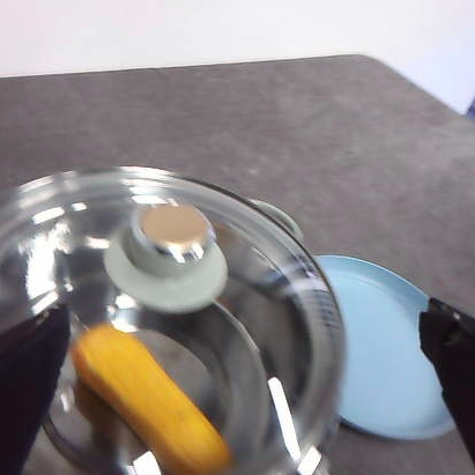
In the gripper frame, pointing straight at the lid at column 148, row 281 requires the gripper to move down.
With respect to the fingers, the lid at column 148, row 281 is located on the left.
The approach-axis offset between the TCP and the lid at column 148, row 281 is 14.7cm.
